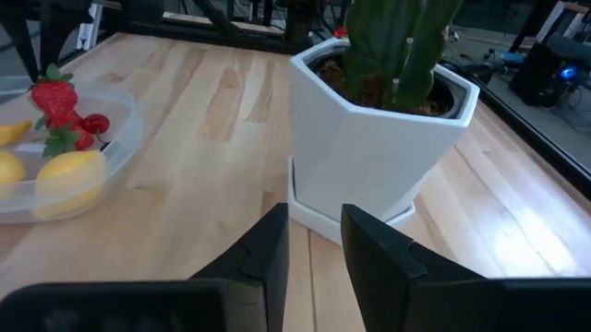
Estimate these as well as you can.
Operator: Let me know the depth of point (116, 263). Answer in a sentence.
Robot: I'd estimate 225 millimetres.
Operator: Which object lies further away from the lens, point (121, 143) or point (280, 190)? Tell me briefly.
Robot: Looks like point (280, 190).
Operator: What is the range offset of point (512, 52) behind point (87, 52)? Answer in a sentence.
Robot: It's 2989 millimetres deeper.
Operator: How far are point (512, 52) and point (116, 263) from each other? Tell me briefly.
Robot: Somewhere around 4451 millimetres.
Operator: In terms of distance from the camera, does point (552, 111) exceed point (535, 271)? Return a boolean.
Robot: True
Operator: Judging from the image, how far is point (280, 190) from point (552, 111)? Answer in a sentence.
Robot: It comes to 3513 millimetres.
